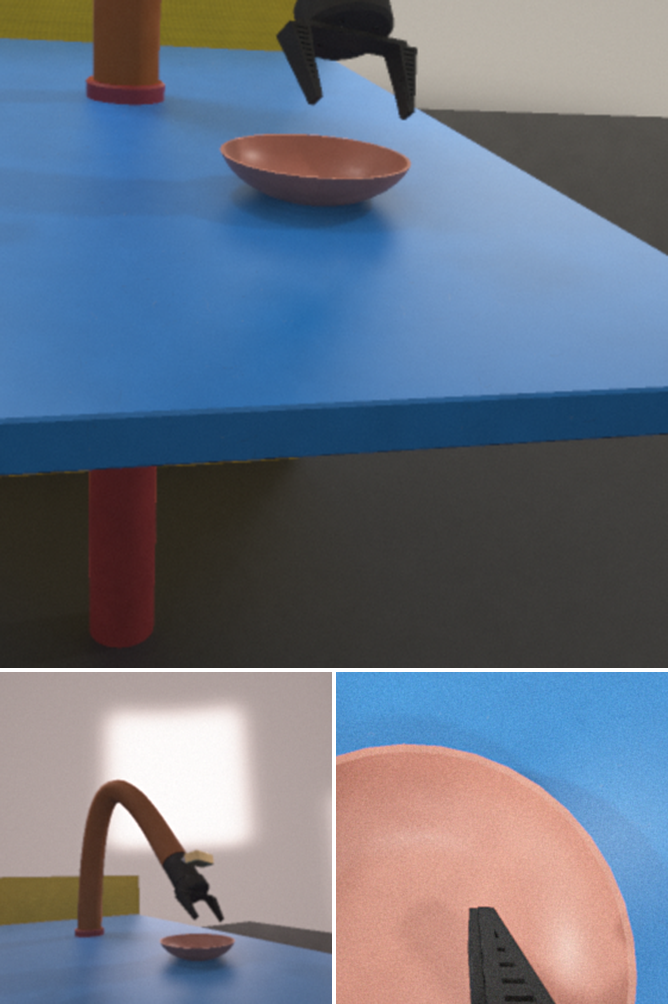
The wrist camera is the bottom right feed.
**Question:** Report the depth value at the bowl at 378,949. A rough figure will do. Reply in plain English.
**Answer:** The bowl at 378,949 has a depth from the camera of 0.18 metres.

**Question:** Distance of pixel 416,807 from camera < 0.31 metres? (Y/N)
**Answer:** Y

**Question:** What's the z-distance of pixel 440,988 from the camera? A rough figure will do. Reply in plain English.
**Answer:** Pixel 440,988 sits 0.18 metres from the camera.

